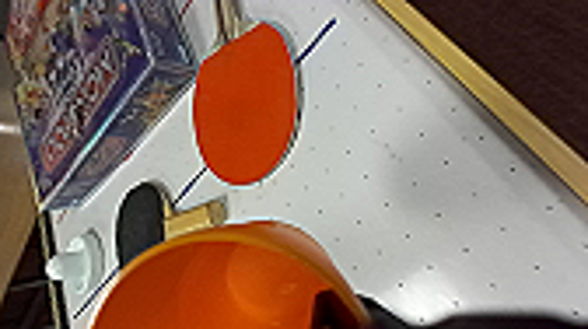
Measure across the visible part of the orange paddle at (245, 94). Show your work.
Actual size ~ 16.0 cm
Edges: (245, 26), (245, 183)
Size in pixels = 183 - 26 = 157 px
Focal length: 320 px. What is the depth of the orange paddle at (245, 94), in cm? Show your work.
Depth = focal length * actual size / size in pixels = 320 * 16.0 / 157 = 32.6 cm
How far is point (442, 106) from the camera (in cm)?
21.3
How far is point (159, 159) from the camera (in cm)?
43.7
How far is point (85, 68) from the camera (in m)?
0.440
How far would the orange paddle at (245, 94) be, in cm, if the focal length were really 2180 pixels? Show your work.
Depth = focal length * actual size / size in pixels = 2180 * 16.0 / 157 = 222.2 cm
